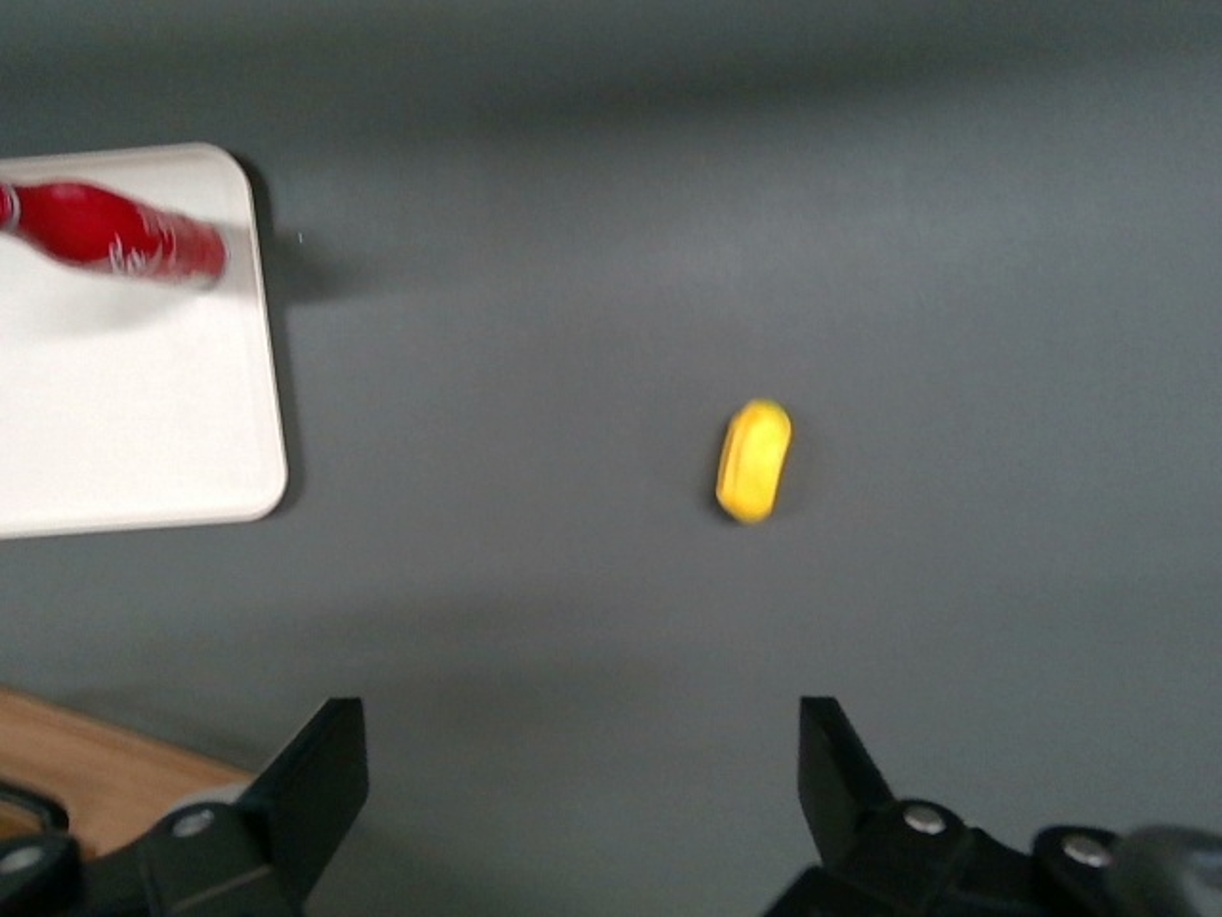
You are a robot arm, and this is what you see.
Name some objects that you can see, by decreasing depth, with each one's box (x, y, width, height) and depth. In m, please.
white tray: [0, 145, 286, 392], 0.539 m
yellow object: [716, 399, 76, 124], 0.503 m
red bottle: [0, 181, 227, 102], 0.405 m

